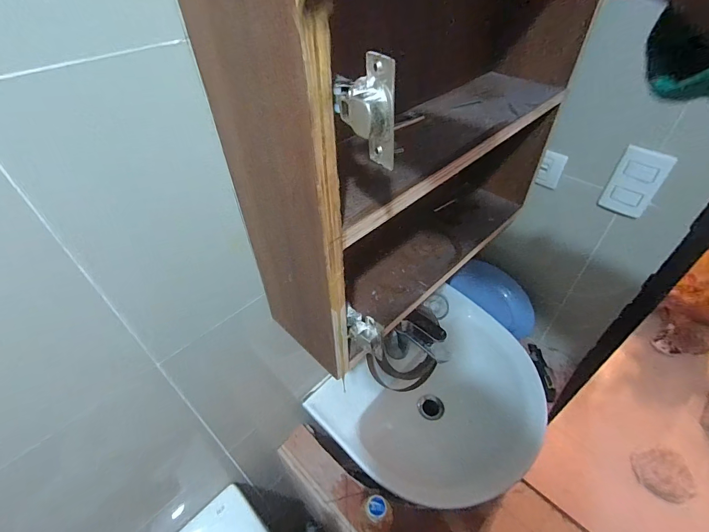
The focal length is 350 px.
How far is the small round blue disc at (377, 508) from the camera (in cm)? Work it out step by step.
Edge pixels: (375, 494), (375, 522)
Physical size ≈ 4.1 cm
Apparent size = 522 − 494 = 28 px
Depth = focal length × physical size / apparent size = 350 × 4.1 / 28 = 51.2 cm
